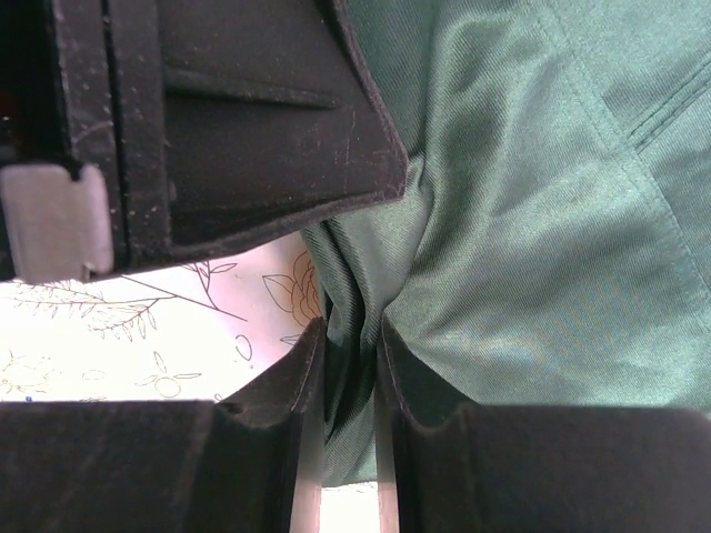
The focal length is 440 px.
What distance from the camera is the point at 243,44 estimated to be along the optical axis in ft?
0.223

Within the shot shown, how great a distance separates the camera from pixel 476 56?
0.120 metres

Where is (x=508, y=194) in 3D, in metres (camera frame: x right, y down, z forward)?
(0.047, -0.024, 0.136)

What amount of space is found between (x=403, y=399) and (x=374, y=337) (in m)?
0.058

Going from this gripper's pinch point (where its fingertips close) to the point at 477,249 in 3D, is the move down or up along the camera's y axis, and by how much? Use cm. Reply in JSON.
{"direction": "up", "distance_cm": 2.6}

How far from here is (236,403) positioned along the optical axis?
0.251ft

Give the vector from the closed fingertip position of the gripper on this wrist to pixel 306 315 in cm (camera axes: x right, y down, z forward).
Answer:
(-1.6, -0.4, 0.1)

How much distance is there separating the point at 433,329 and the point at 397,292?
2.0 centimetres

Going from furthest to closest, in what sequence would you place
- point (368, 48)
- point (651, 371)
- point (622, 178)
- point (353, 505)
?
point (353, 505), point (651, 371), point (622, 178), point (368, 48)

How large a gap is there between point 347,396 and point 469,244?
0.064 metres

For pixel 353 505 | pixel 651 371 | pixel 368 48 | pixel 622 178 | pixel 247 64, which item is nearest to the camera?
pixel 247 64

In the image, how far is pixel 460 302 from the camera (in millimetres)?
149

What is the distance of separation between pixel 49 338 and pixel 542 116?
0.175 m

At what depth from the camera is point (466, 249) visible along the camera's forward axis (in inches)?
5.52

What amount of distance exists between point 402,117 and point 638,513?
0.375 feet

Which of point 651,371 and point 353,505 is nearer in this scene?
point 651,371

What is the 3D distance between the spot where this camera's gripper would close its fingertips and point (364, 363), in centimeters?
1.3

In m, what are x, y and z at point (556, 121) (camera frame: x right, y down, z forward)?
(0.060, -0.045, 0.131)

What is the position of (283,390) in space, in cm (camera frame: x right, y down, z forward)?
(-1.4, 2.3, 8.5)

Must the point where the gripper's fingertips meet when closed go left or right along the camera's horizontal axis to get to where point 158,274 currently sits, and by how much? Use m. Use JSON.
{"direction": "left", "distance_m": 0.062}

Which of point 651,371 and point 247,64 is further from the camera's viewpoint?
point 651,371

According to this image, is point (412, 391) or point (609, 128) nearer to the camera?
point (412, 391)

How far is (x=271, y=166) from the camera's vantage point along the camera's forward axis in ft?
0.258

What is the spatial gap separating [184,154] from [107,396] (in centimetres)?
13.3

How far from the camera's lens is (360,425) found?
0.504 feet

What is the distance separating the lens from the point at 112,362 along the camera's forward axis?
0.502ft

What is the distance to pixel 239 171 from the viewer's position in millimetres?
73
